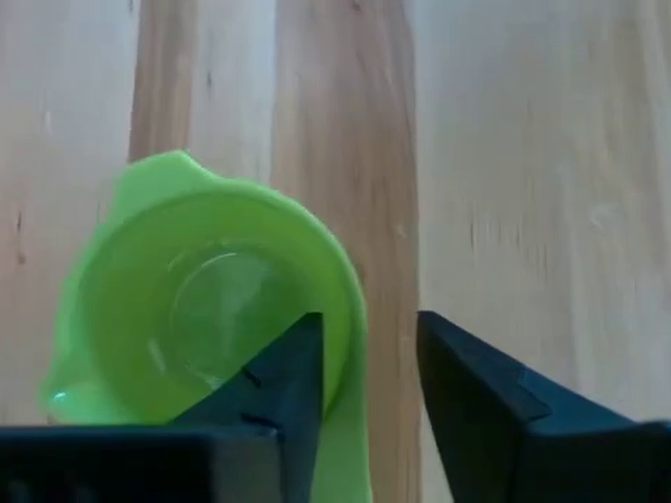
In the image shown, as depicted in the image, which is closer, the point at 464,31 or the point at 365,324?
the point at 365,324

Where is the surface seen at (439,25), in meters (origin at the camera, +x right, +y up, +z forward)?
(0.033, 0.072, 0.144)

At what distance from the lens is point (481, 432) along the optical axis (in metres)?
0.072

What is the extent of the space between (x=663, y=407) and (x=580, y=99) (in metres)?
0.093

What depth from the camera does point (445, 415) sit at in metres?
0.087

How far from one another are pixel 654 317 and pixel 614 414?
0.086 meters

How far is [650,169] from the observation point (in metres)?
0.136

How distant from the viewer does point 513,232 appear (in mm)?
133

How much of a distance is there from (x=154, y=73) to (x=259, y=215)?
0.069 metres

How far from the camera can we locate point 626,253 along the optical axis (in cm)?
13.2

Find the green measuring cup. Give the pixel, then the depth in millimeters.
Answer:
(207, 324), 123 millimeters

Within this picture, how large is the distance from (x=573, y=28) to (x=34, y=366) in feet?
0.636

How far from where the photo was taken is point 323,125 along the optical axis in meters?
0.139

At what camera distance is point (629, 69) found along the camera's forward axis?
140mm

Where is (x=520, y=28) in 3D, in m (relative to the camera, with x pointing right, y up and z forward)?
(0.059, 0.071, 0.143)

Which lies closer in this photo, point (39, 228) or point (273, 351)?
point (273, 351)

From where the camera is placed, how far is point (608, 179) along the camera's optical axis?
0.135 meters

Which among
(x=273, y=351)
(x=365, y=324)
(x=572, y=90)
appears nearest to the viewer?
(x=273, y=351)
